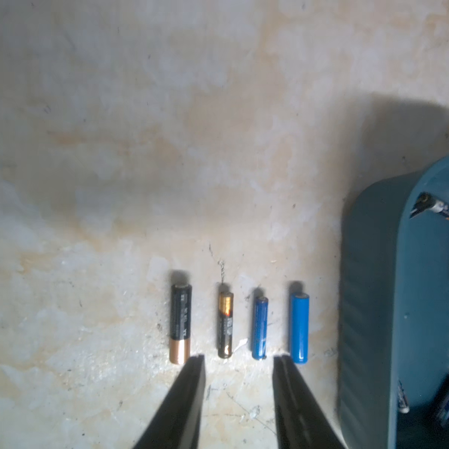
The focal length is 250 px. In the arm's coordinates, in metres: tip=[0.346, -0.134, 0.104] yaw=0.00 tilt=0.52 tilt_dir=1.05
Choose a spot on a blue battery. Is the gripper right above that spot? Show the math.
Blue battery: at (300, 300)
Going straight down, the gripper lands at: (212, 296)
Error right in the picture ≈ 0.063 m
Error up in the picture ≈ -0.004 m
Picture right, in the arm's axes = (cos(yaw), sin(yaw)) = (cos(0.00), sin(0.00)) = (1.000, 0.000)
Picture up, in the arm's axes = (-sin(yaw), cos(yaw)) = (0.000, 1.000)
Move = error right × picture right + error up × picture up = 0.063 × (1.000, 0.000) + (-0.004) × (0.000, 1.000) = (0.063, -0.004) m
Goal = tip + move = (0.346, -0.134) + (0.063, -0.004) = (0.409, -0.138) m
Distance to move = √(0.063² + (-0.004)²) = 0.063 m
Lined up (within 0.02 m)? 0.063 ≥ 0.02, so no
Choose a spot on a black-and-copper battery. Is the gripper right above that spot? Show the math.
Black-and-copper battery: at (180, 312)
Going straight down, the gripper lands at: (212, 296)
Error right in the picture ≈ -0.023 m
Error up in the picture ≈ -0.004 m
Picture right, in the arm's axes = (cos(yaw), sin(yaw)) = (cos(0.00), sin(0.00)) = (1.000, 0.000)
Picture up, in the arm's axes = (-sin(yaw), cos(yaw)) = (0.000, 1.000)
Move = error right × picture right + error up × picture up = -0.023 × (1.000, 0.000) + (-0.004) × (0.000, 1.000) = (-0.023, -0.004) m
Goal = tip + move = (0.346, -0.134) + (-0.023, -0.004) = (0.323, -0.138) m
Distance to move = √((-0.023)² + (-0.004)²) = 0.023 m
Lined up (within 0.02 m)? 0.023 ≥ 0.02, so no
